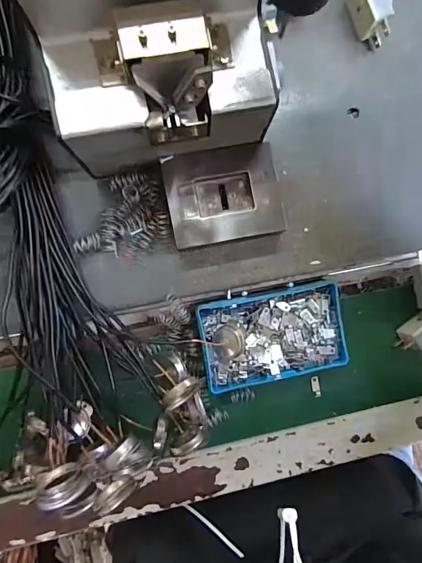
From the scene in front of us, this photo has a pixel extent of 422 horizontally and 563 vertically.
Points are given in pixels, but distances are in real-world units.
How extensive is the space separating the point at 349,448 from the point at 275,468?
67mm

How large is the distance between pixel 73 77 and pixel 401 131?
247mm

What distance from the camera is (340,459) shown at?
33.8 cm

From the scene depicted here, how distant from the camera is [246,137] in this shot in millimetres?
274

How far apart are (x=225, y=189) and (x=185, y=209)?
0.112ft

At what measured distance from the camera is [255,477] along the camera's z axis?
334 mm

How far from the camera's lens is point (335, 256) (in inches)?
12.24

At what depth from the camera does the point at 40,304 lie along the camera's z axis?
283 mm

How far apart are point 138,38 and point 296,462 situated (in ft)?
1.08

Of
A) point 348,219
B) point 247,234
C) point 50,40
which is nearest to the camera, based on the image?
point 50,40

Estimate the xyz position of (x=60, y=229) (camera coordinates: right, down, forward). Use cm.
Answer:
(-10.6, -3.7, 29.0)

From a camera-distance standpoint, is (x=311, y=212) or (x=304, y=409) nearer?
(x=311, y=212)

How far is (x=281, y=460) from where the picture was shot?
33.6 cm

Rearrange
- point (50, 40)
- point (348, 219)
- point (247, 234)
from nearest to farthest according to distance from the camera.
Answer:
point (50, 40), point (247, 234), point (348, 219)

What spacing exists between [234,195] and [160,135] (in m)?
0.07

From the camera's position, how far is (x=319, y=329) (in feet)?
1.05

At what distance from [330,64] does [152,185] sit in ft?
0.58

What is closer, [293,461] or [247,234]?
[247,234]

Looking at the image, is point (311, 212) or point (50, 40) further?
point (311, 212)

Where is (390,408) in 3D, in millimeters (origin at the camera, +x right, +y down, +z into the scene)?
(160, 112, 342)

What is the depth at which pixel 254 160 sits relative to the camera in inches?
11.18

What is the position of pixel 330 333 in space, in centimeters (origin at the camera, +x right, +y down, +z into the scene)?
(9.9, 4.2, 32.0)

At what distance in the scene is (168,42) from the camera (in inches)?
7.88
